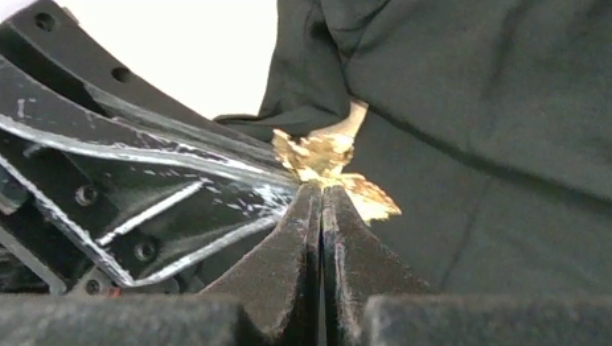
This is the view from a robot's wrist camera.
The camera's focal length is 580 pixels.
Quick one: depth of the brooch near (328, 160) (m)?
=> 0.17 m.
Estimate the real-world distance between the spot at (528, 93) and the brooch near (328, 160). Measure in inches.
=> 7 in.
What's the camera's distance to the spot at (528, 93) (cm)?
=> 30 cm.
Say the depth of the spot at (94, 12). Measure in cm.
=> 55 cm.
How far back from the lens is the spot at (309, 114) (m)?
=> 0.37 m.
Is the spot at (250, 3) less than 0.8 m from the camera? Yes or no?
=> Yes.
